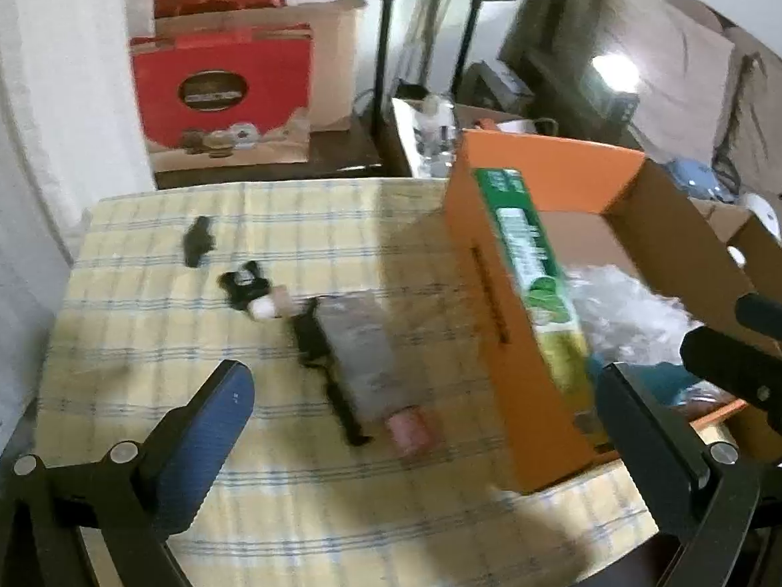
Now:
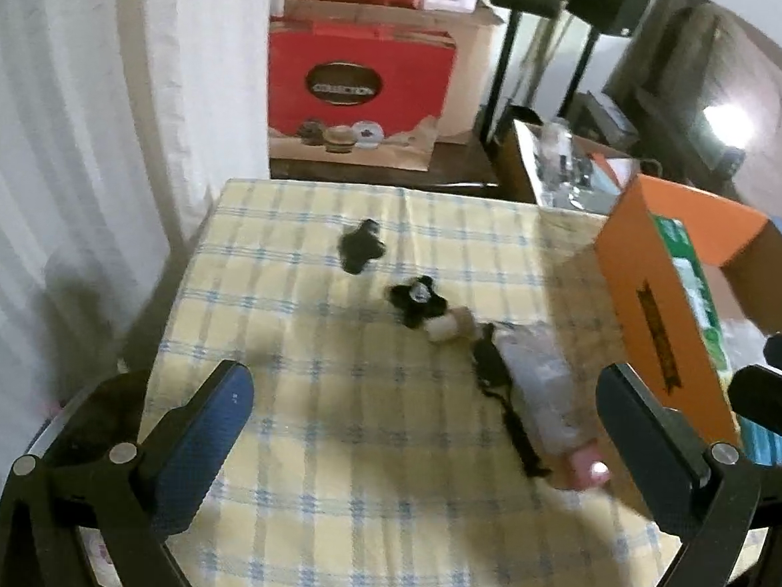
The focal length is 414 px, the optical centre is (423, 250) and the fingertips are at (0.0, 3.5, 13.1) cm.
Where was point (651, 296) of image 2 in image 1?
[479, 252]
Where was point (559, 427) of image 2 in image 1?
[369, 393]
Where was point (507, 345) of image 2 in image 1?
[325, 317]
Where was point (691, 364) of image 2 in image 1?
[513, 317]
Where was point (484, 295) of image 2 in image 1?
[314, 272]
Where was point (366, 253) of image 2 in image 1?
[201, 247]
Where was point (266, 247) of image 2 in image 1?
[124, 255]
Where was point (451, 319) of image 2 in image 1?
[270, 298]
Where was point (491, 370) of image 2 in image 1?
[310, 343]
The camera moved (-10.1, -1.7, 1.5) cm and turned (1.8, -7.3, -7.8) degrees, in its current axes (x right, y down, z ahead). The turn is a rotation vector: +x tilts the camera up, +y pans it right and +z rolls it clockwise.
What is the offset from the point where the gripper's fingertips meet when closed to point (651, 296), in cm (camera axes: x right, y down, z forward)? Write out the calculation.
Same point in image 1: (479, 252)
Lens distortion: too large to triangulate
Depth by eye ≈ 29.7 cm
Right of the camera ≈ 18.4 cm
Down from the camera ≈ 3.7 cm
From the fingertips = (right, down, depth) − fingertips = (18.4, 3.7, 29.7) − (0.0, 3.5, 13.1) = (18.4, 0.2, 16.6) cm
If I closed now, would that point be between the fingertips? no
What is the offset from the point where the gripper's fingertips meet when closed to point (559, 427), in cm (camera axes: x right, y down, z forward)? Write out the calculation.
Same point in image 1: (369, 393)
Lens distortion: too large to triangulate
Depth by eye ≈ 23.7 cm
Right of the camera ≈ 8.7 cm
Down from the camera ≈ 11.4 cm
From the fingertips = (right, down, depth) − fingertips = (8.7, 11.4, 23.7) − (0.0, 3.5, 13.1) = (8.7, 7.9, 10.6) cm
If I closed now, would that point be between the fingertips? no
